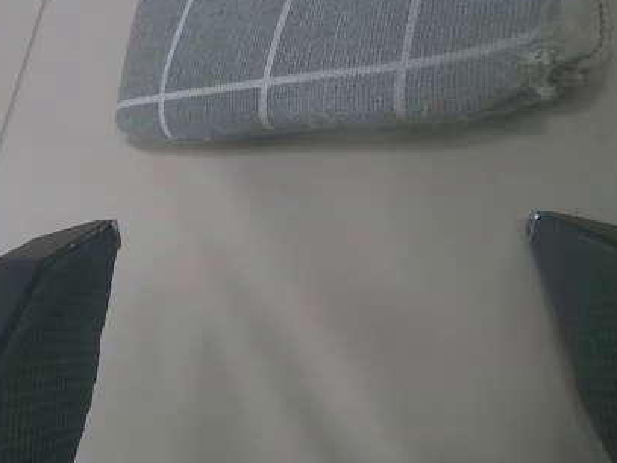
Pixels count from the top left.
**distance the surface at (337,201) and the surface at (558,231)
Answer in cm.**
My estimate is 4.9 centimeters.

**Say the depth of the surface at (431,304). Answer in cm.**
Depth: 11.0 centimeters.

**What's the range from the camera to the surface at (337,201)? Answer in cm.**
Depth: 12.8 centimeters.

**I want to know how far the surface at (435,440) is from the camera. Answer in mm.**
Looks like 102 millimeters.

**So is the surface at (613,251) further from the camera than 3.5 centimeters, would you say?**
yes

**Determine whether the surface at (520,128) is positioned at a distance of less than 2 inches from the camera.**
no

